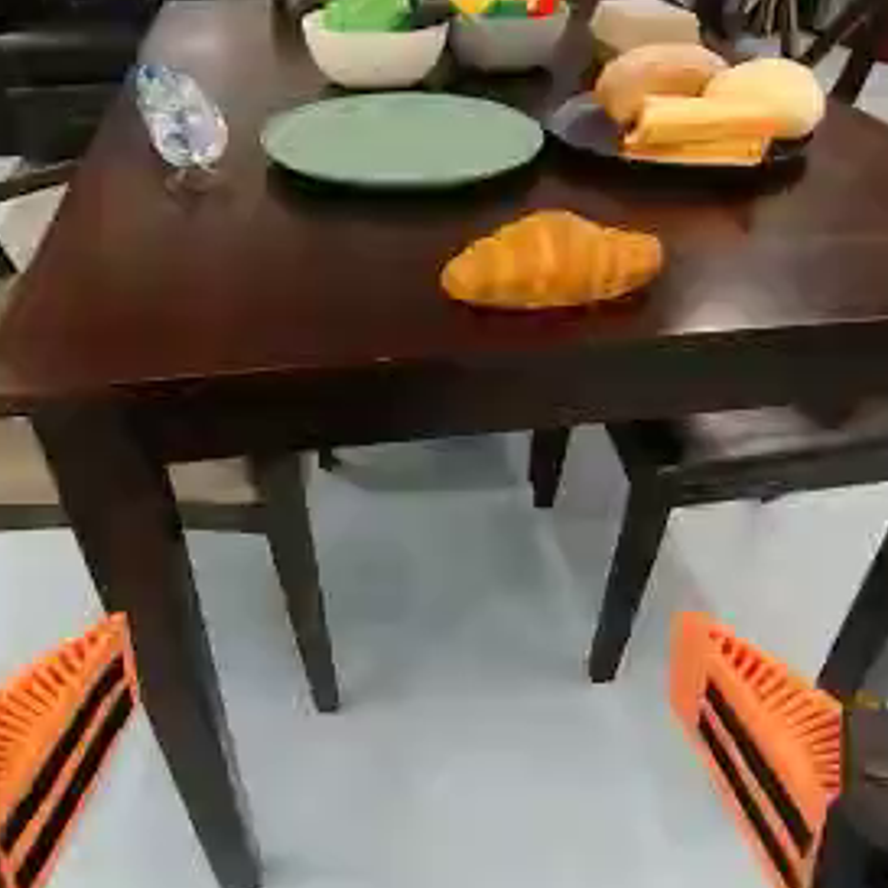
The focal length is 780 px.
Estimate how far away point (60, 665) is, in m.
0.16
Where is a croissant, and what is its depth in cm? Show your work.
Pixel: (551, 258)
Opposite edges: (447, 260), (665, 260)
Size in pixels = 665 - 447 = 218 px
Actual size ~ 14.1 cm
Distance = focal length * actual size / size in pixels = 780 * 14.1 / 218 = 50.4 cm
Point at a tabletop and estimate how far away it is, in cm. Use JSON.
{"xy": [307, 265], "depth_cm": 53.2}
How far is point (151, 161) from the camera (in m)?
0.69
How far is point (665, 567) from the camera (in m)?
1.28
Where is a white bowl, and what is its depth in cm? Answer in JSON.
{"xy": [375, 53], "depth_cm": 83.7}
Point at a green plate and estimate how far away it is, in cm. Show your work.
Pixel: (408, 141)
Opposite edges: (261, 143), (541, 143)
Size in pixels = 541 - 261 = 280 px
Actual size ~ 24.9 cm
Distance = focal length * actual size / size in pixels = 780 * 24.9 / 280 = 69.4 cm
